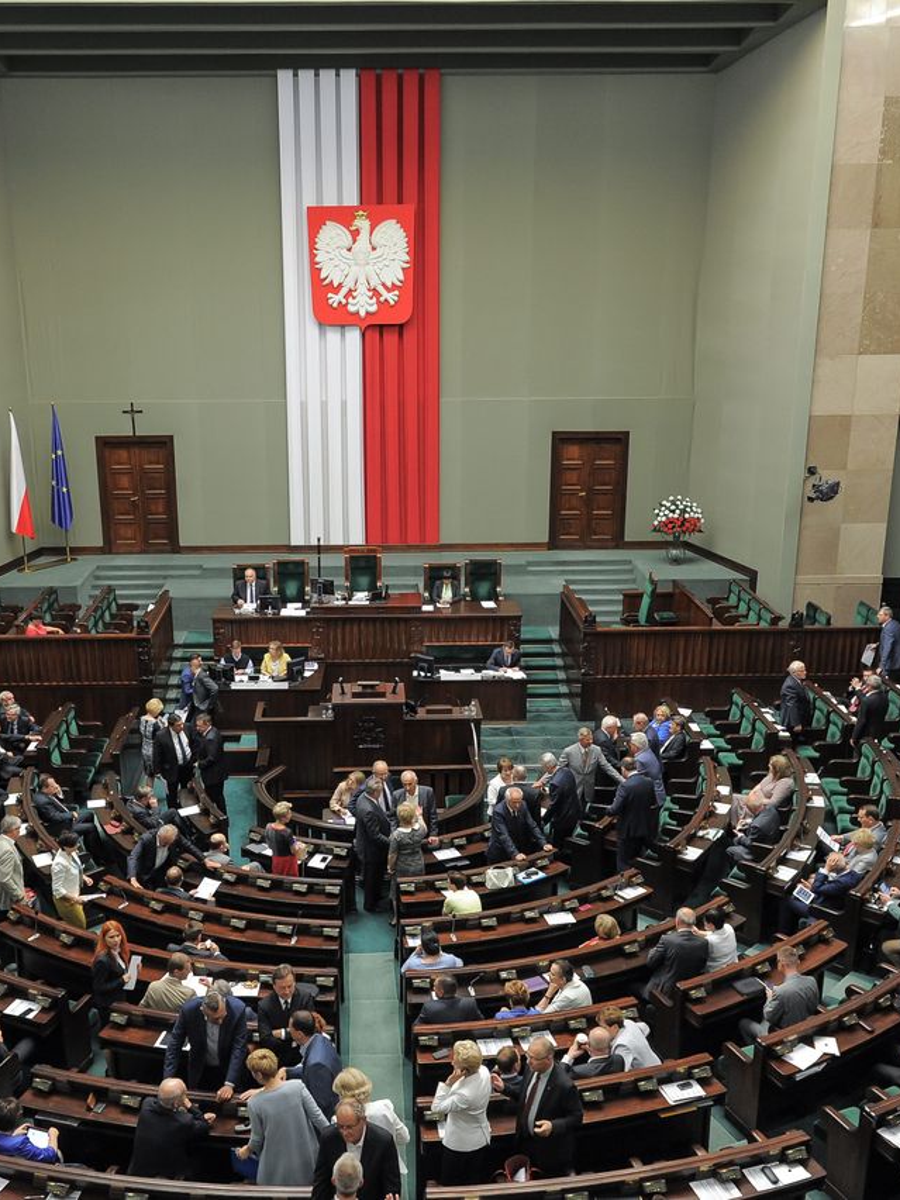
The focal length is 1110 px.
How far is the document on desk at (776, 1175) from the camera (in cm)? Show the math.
Edges: (748, 1181), (807, 1169)
Real span ≈ 31.2 cm
Span in pixels = √((807 − 748)² + (1181 − 1169)²) = 60 px
Distance from the camera = focal length × real span ÷ span in pixels = 1110 × 31.2 ÷ 60 = 577.2 cm
